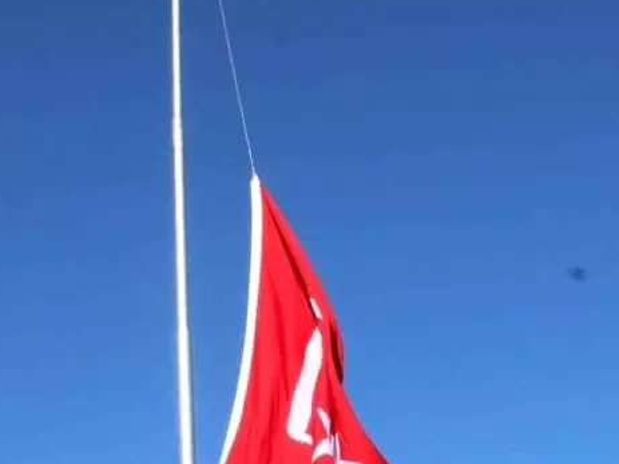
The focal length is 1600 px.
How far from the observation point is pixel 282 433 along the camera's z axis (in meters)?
18.5

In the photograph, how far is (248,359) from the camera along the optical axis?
19164mm

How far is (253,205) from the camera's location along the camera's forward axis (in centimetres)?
2082

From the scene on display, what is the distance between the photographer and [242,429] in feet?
60.1

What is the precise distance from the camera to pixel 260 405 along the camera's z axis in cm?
1858

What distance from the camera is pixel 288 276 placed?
2028cm

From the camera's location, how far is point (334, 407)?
1902cm

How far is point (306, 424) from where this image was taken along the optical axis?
60.8ft
